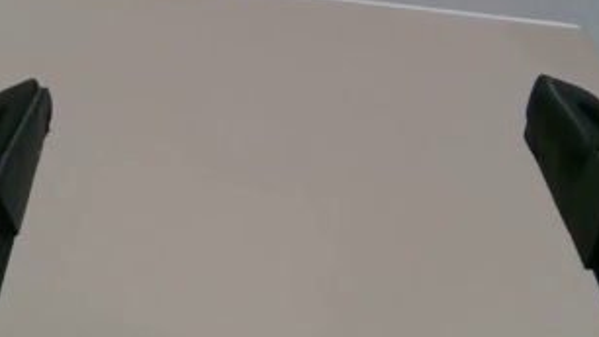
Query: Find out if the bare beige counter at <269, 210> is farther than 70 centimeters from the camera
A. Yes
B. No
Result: B.
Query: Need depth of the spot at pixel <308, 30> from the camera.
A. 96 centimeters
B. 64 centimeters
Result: B.
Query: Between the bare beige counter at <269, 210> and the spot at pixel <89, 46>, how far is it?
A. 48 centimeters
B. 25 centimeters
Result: B.
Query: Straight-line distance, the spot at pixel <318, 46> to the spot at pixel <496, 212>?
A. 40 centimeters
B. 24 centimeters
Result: B.
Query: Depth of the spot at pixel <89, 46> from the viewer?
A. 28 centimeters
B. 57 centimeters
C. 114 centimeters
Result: B.
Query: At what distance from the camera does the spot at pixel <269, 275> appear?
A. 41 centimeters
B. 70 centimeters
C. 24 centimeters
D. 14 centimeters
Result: A.
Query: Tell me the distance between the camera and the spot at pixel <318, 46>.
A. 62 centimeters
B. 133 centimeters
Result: A.
